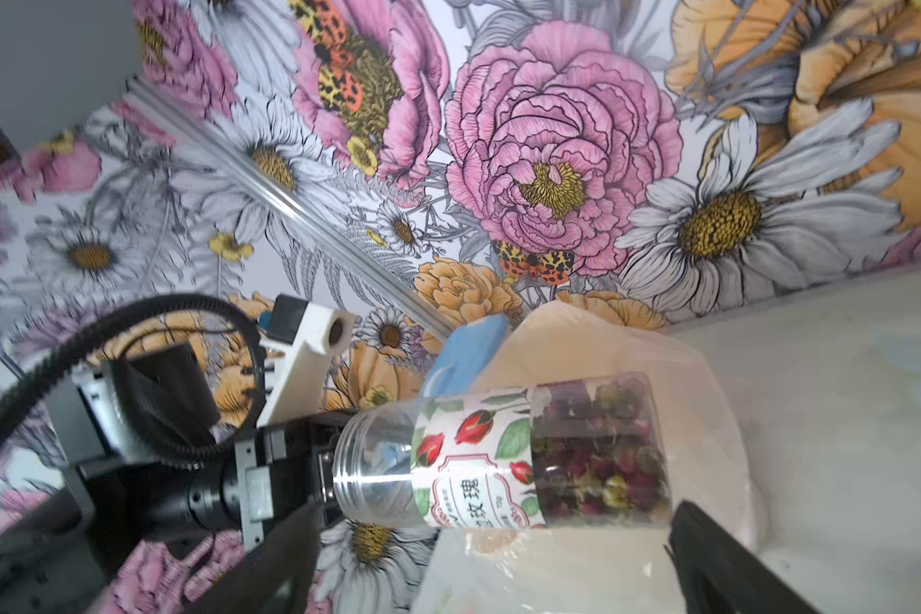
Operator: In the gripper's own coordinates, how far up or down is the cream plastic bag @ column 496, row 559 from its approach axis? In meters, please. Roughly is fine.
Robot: Shift 0.16 meters down.
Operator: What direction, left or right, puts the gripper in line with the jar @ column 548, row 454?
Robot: Should be right.
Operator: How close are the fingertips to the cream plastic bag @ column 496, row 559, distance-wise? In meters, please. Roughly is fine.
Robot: Distance is 0.18 meters.
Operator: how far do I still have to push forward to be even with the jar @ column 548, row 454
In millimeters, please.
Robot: Around 46 millimeters forward.
